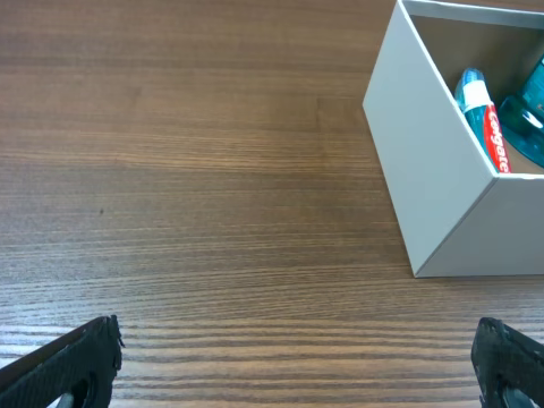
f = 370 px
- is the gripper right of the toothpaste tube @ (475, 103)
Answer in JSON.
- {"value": false}
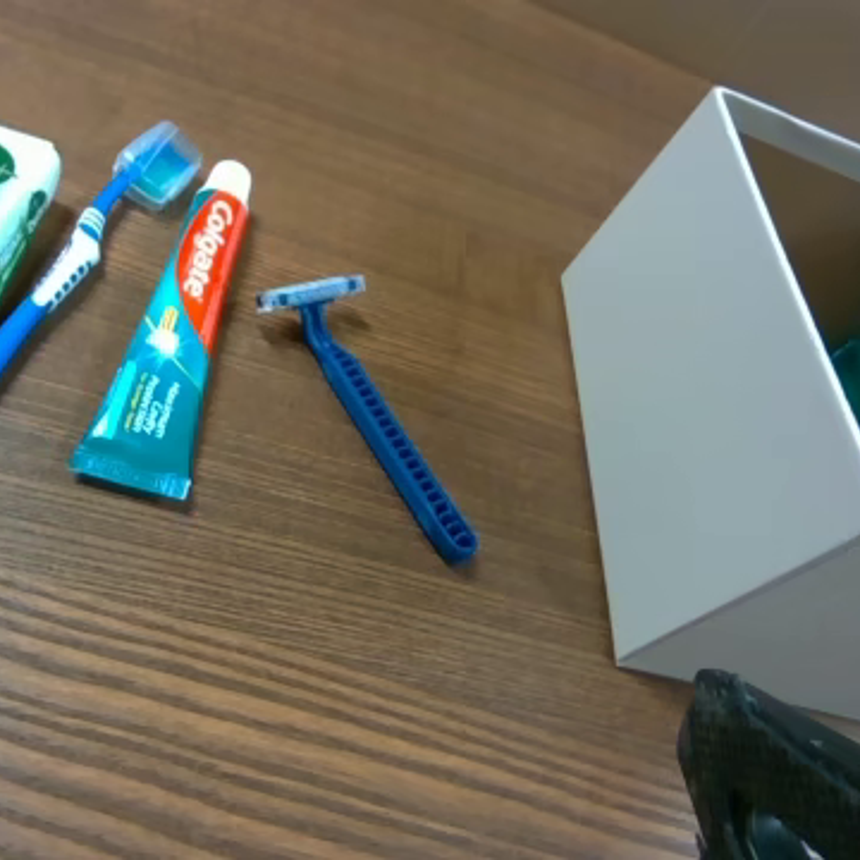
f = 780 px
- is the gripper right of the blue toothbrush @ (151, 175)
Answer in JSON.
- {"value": true}
